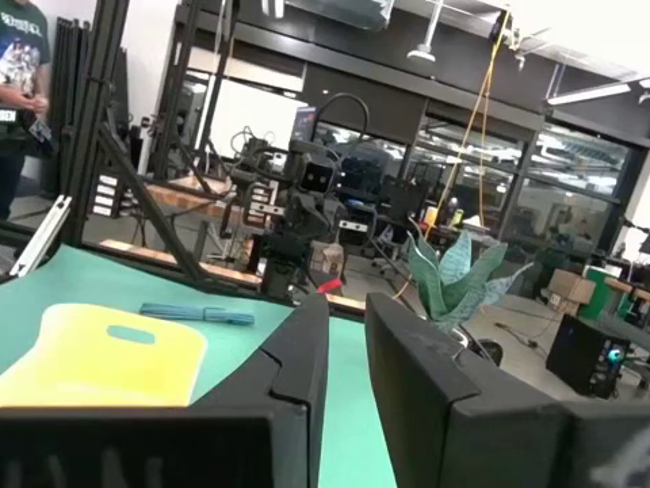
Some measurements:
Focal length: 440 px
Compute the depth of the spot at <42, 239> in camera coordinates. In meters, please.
approximately 0.655 m
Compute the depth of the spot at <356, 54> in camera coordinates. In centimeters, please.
approximately 428.6 cm
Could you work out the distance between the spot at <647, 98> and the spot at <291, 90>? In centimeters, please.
approximately 360.5 cm
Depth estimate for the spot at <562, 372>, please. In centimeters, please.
approximately 322.0 cm
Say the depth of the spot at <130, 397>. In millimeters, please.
approximately 404 mm
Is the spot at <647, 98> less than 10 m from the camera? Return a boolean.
true
